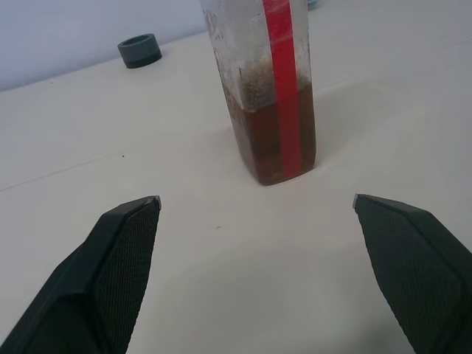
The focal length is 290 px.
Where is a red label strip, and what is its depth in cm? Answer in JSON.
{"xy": [277, 11], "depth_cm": 14.0}
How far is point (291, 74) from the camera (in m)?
0.16
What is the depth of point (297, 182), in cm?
20.5
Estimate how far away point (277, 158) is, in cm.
19.0
